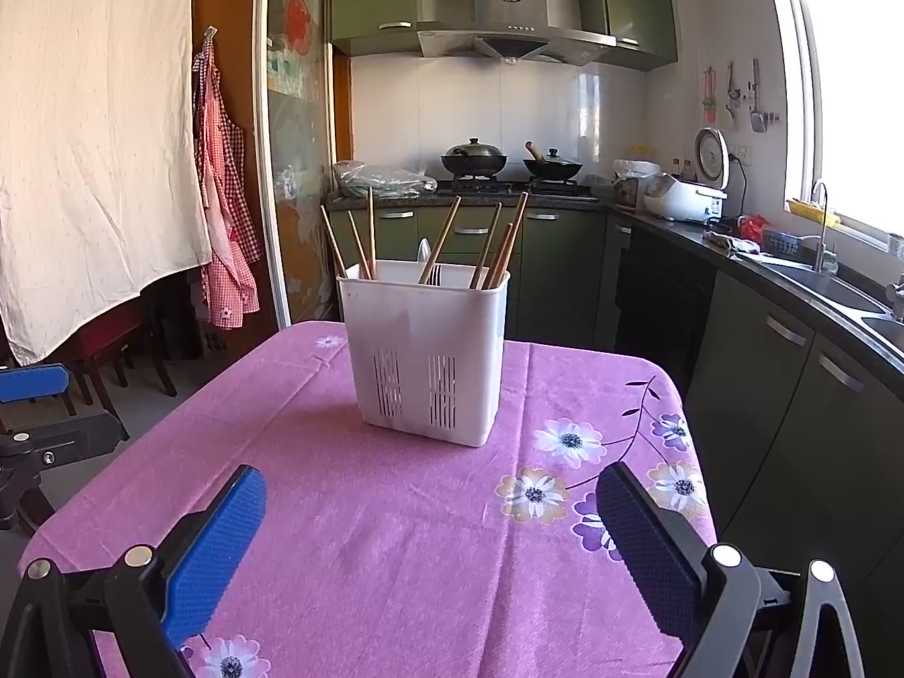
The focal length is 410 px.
**Before I do anything, I need to know how wide the white utensil holder is.**
approx. 13.9 cm

**Which lies at the greater depth: the white utensil holder or the pink cloth at column 431, row 634?**
the white utensil holder

**Depth of the long brown chopstick at column 364, row 267 from the viewer?**
approx. 38.0 cm

